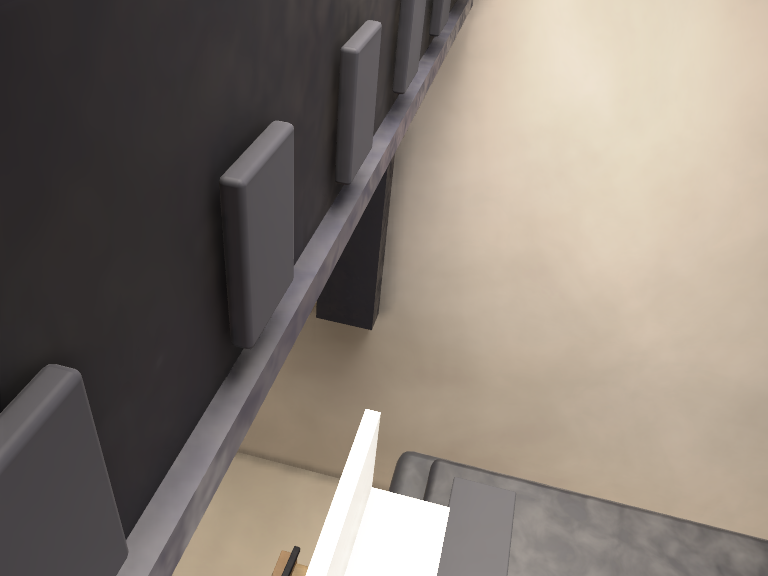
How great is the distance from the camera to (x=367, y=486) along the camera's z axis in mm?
985

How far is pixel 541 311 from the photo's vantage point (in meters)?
1.67

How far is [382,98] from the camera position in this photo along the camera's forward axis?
2.458 feet

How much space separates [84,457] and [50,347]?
0.04m

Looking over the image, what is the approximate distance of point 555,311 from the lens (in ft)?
5.44

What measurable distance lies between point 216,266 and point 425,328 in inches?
55.89

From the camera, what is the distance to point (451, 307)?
1728 millimetres

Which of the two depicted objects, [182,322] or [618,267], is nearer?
[182,322]

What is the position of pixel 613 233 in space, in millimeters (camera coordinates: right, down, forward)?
(505, -120, 1499)

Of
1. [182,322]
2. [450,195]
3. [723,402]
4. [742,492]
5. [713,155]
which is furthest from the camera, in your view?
[742,492]

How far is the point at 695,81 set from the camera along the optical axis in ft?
4.18

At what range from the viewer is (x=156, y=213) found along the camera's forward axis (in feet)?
1.01

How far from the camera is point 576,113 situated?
1363 millimetres

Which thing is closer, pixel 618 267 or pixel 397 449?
pixel 618 267

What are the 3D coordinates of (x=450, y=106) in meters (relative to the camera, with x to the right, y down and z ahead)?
(0.139, -0.378, 1.418)

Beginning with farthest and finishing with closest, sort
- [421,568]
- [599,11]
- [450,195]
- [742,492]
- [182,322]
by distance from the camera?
[742,492] > [450,195] > [599,11] > [421,568] > [182,322]

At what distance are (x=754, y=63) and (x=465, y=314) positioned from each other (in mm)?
829

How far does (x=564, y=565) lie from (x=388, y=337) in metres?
0.93

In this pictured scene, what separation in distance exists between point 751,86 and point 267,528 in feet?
5.70

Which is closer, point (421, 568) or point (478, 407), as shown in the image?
point (421, 568)

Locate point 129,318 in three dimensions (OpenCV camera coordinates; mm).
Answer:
(-114, 14, 305)

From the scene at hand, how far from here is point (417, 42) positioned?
775mm

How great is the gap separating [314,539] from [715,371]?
4.069ft
